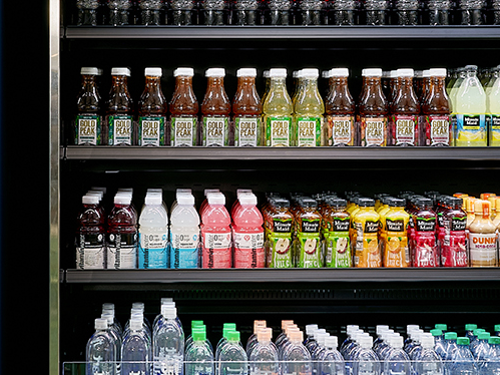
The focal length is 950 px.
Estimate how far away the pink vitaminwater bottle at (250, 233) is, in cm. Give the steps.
Edge pixels: (246, 189), (250, 268)
Real span ≈ 24.2 cm
Apparent span = sqrt((250 - 246)^2 + (268 - 189)^2) = 79 px
Depth = focal length * real span / apparent span = 950 * 24.2 / 79 = 291.0 cm
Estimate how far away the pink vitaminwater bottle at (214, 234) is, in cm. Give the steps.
Edge pixels: (215, 189), (217, 268)
Real span ≈ 24.1 cm
Apparent span = sqrt((217 - 215)^2 + (268 - 189)^2) = 79 px
Depth = focal length * real span / apparent span = 950 * 24.1 / 79 = 289.8 cm
